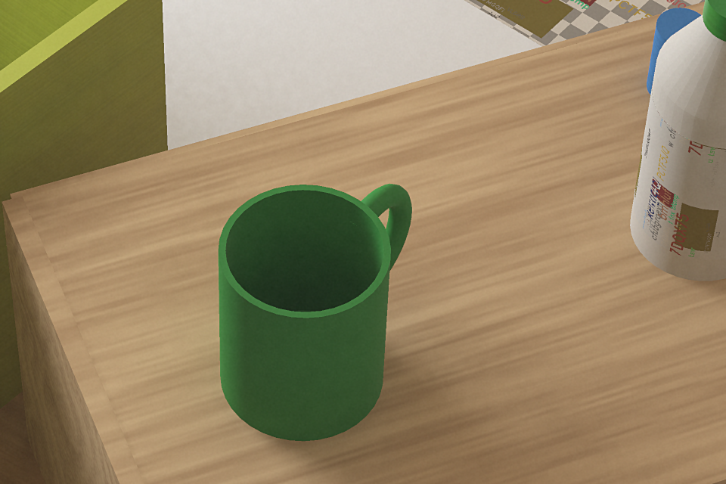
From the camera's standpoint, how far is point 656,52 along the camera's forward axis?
1.257m

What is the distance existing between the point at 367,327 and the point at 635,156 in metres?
0.208

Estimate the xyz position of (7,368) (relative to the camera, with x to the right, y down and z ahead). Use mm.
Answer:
(-179, 64, 1361)

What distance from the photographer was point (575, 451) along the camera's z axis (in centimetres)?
114.6

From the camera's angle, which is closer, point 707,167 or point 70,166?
point 707,167

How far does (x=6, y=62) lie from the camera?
1.410m

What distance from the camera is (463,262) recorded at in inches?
47.65

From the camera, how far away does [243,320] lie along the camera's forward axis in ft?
3.601

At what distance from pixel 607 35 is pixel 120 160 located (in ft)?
0.809

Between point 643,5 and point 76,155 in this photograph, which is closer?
point 76,155

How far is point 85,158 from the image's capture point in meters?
1.308

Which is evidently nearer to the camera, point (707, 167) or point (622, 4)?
point (707, 167)

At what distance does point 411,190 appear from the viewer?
48.67 inches

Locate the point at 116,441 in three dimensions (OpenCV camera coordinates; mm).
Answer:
(-104, 84, 1142)

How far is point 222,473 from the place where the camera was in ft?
3.718

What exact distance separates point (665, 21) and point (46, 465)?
0.370 m

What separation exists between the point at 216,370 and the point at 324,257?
69mm
